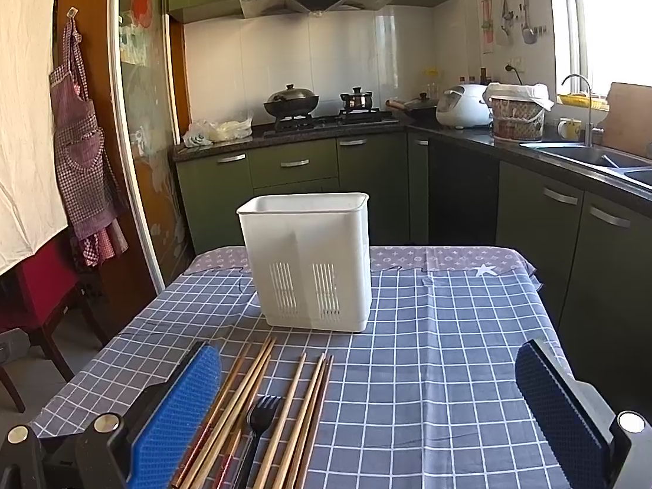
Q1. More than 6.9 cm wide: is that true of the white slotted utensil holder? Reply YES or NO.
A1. YES

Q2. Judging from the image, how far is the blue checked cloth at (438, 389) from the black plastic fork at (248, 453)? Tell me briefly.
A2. Roughly 19.3 cm.

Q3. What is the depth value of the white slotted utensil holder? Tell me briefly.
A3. The white slotted utensil holder sits about 39.8 cm away.

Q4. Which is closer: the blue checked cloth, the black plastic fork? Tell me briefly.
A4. Should be the black plastic fork.

